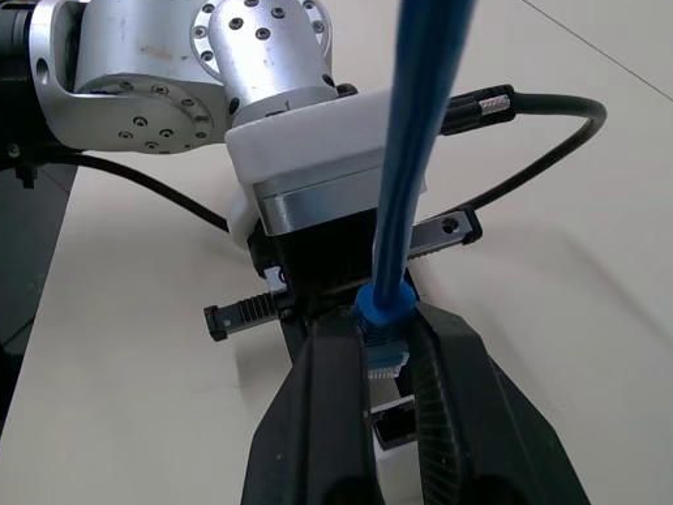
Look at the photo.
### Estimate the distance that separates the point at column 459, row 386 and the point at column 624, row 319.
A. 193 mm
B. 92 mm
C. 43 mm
A

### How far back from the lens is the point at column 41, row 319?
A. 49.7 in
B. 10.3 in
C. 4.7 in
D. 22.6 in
B

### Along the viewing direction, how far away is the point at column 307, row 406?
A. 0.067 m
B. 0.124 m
A

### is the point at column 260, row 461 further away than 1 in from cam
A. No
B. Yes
B

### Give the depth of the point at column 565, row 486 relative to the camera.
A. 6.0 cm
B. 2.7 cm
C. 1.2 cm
A

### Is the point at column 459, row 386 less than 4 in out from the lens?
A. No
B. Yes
B

